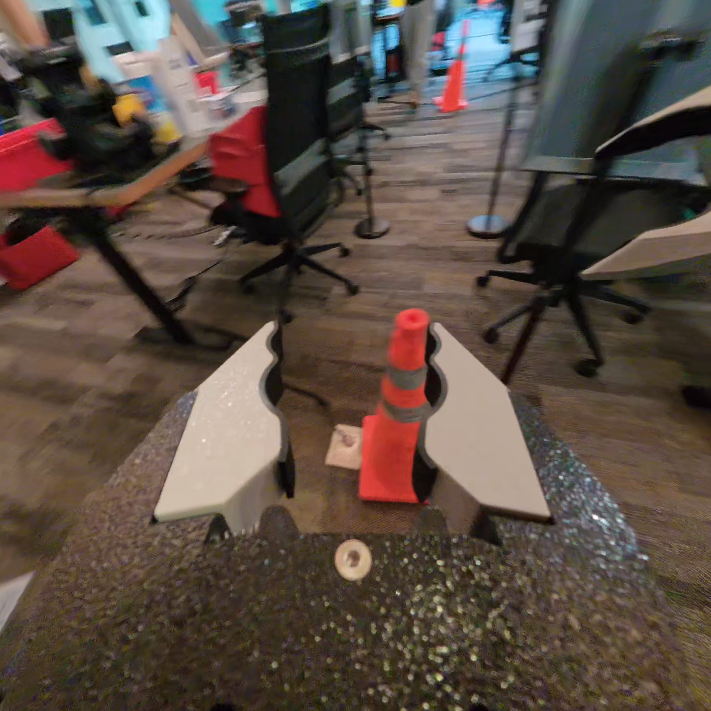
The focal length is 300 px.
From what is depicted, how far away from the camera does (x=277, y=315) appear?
63.07 inches

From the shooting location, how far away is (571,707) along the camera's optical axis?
36 mm

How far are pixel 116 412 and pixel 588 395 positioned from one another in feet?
6.360

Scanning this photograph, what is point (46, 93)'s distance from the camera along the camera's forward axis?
80.7cm

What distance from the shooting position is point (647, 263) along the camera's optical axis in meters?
0.134

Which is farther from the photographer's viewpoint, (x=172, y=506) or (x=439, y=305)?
(x=439, y=305)

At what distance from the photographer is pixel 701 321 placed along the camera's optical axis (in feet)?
4.081

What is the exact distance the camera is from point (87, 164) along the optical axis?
0.967 meters

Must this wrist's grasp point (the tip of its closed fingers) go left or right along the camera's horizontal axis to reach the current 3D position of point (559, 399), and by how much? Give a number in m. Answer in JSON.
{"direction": "right", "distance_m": 0.760}

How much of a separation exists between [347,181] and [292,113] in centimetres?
171.6

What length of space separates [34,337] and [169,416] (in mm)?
2482

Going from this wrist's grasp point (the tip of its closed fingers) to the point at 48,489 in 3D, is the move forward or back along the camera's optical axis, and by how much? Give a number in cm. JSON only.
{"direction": "forward", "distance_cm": 97.8}

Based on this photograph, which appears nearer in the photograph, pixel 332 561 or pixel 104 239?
pixel 332 561

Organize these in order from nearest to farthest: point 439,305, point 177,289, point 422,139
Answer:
point 439,305 → point 177,289 → point 422,139

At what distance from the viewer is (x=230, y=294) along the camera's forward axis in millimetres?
1770

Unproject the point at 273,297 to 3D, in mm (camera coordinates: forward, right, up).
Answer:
(1704, -471, 333)

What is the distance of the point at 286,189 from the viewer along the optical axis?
1143 millimetres

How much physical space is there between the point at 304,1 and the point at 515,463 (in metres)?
7.036

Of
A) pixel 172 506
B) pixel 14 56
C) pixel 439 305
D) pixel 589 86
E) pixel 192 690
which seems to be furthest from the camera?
pixel 439 305

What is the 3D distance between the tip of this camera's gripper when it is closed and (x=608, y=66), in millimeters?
577

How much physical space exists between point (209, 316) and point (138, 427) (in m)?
0.676

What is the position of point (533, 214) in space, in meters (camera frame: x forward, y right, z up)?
(1.069, 0.638, 0.504)

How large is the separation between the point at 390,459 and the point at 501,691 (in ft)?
2.760

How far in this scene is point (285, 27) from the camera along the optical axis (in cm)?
83.6

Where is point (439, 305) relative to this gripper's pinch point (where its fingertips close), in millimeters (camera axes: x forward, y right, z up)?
(1349, 420, 236)

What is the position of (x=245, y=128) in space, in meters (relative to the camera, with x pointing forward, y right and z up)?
(1.169, -0.430, 0.890)

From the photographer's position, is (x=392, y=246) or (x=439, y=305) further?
(x=392, y=246)
